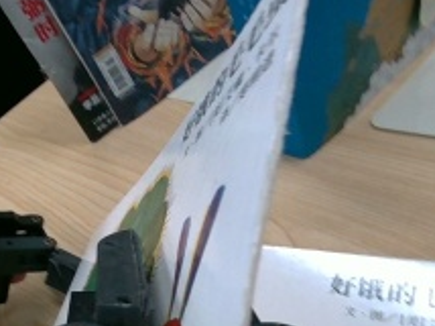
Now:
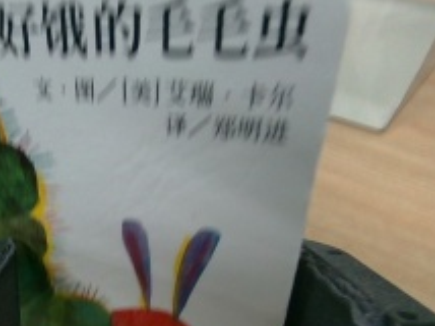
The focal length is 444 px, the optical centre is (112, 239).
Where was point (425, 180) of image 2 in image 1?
out of view
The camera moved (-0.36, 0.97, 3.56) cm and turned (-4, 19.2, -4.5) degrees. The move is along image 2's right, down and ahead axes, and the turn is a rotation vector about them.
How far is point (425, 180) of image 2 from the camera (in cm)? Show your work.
In image 1: out of view, so can't triangulate
Depth by eye ≈ 18.2 cm
